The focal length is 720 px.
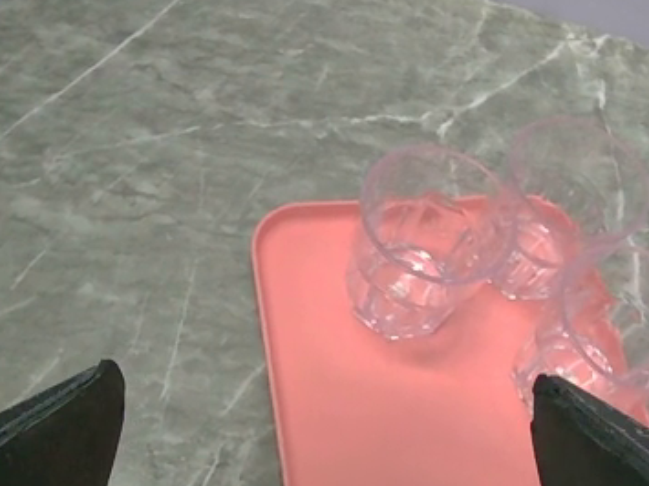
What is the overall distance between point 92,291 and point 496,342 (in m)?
0.240

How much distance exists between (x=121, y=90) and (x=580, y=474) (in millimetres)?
441

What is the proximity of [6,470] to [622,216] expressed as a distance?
1.574 feet

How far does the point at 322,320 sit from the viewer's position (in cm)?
42.2

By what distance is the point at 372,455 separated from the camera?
38.3cm

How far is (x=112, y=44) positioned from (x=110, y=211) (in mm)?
137

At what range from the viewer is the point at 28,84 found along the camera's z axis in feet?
1.580

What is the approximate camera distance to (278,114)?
50.2cm

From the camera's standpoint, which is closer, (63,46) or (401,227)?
(401,227)

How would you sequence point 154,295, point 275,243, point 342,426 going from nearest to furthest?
point 342,426, point 154,295, point 275,243

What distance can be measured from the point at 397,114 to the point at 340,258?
0.434 ft

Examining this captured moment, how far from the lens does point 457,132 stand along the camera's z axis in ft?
1.711

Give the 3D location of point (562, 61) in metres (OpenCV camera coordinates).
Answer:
(0.191, -0.146, 0.580)

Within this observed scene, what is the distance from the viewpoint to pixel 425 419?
399 millimetres

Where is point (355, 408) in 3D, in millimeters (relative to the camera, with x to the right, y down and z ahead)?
(18, 93, 396)

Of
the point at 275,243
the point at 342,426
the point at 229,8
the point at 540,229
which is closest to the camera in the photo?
the point at 342,426

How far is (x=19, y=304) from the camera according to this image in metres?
0.401

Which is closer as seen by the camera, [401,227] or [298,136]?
[401,227]

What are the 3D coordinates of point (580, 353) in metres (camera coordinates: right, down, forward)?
(0.156, 0.068, 0.427)

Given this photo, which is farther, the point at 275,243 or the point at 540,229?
the point at 540,229

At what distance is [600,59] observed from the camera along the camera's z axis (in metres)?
0.589

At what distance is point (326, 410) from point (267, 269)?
0.307ft

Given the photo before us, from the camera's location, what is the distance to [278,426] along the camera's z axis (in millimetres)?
380
